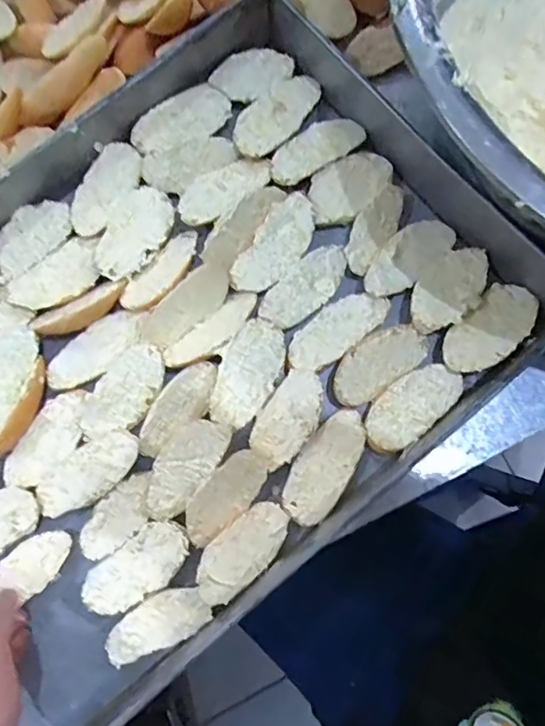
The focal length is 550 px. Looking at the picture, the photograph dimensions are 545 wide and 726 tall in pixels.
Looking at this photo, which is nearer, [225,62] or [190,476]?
[190,476]

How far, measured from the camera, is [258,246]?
17.55 inches

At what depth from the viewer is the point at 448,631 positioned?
19.46 inches

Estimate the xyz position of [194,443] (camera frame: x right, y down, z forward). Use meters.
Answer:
(-0.059, 0.061, 0.413)

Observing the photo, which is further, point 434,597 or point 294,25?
point 434,597

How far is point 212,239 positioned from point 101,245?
8.9 cm

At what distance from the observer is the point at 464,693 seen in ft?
1.55

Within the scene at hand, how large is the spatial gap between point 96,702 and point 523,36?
2.122 feet

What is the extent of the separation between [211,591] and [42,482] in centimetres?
15.3

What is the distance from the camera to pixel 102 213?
1.460 feet

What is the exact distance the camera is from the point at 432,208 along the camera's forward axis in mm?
463

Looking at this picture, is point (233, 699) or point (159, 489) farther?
point (233, 699)

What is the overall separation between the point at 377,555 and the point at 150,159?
0.41 metres

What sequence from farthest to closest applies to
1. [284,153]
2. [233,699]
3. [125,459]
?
[233,699]
[284,153]
[125,459]

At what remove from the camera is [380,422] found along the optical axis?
1.376 feet

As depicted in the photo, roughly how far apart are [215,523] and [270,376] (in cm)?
11.8

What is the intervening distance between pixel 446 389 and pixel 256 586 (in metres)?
0.21

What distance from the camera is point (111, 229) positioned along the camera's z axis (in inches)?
17.29

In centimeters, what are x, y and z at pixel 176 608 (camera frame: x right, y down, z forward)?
(-7.0, 17.9, 39.7)

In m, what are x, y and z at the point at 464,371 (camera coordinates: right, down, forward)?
(0.149, 0.007, 0.424)

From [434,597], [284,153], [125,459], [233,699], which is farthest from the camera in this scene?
[233,699]

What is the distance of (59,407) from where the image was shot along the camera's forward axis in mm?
421

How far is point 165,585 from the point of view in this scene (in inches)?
15.74
